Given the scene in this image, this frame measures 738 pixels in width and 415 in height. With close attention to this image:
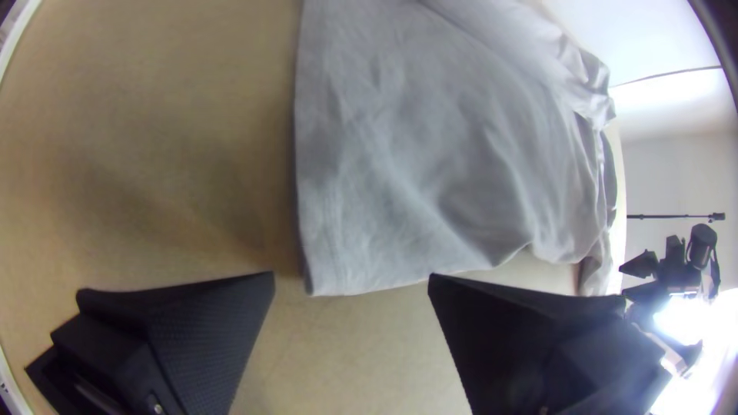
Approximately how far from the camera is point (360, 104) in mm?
148

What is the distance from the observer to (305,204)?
12.6 centimetres

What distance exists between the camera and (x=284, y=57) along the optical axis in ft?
0.43

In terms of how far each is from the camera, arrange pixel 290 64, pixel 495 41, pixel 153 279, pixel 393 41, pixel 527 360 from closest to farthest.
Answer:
pixel 527 360, pixel 153 279, pixel 290 64, pixel 393 41, pixel 495 41

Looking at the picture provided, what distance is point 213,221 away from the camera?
120mm

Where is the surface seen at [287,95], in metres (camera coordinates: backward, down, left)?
(-0.134, -0.064, 0.034)

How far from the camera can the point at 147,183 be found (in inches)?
4.19

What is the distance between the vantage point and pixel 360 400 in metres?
0.15

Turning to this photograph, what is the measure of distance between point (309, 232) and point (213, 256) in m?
0.05

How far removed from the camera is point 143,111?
103 millimetres

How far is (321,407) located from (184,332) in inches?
5.29

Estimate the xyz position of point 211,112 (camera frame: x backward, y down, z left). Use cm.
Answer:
(-11.9, -5.2, 7.3)

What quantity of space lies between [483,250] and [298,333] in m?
0.13

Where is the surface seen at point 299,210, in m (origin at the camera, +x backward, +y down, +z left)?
(-0.125, -0.001, 0.024)

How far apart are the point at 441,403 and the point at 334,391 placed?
10.8cm

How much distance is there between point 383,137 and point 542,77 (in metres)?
0.25

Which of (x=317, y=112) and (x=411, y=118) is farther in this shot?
(x=411, y=118)

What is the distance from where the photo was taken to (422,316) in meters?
0.16

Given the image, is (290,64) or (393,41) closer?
(290,64)

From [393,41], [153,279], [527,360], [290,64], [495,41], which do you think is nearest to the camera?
[527,360]

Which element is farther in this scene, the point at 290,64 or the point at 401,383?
the point at 401,383

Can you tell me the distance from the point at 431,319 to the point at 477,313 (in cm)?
10.7

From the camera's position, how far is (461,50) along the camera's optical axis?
0.18 metres
